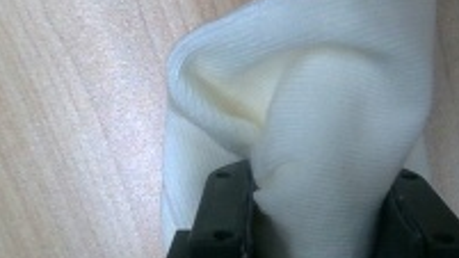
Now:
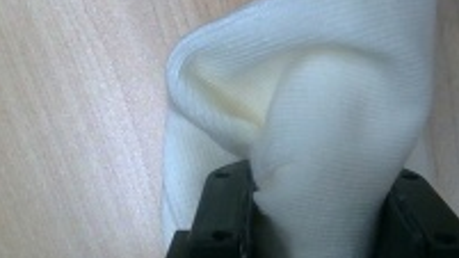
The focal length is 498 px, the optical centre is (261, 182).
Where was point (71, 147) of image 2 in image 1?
[37, 199]
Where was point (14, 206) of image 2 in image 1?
out of view
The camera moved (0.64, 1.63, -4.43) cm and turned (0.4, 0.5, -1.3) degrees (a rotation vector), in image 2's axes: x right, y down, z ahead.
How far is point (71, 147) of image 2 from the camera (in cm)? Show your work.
Match in image 1: (37, 199)
Lens distortion: small
With the camera's turn undone = (37, 199) rotated by (-0.4, -0.5, 1.3) degrees = (31, 197)
Shift in y = 197 - 147 = 50 px
Pixels from centre = 197 - 182 = 15 px
Depth = (focal length * move down - pixels from centre * move ahead) / shift = (498 * 1.63 - 15 * (-4.43)) / 50 = (811.74 - (-66.45)) / 50 = 878.19 / 50 = 17.6 cm
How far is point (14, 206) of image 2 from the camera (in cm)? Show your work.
Match in image 1: out of view, so can't triangulate
Depth by eye ≈ 17.9 cm
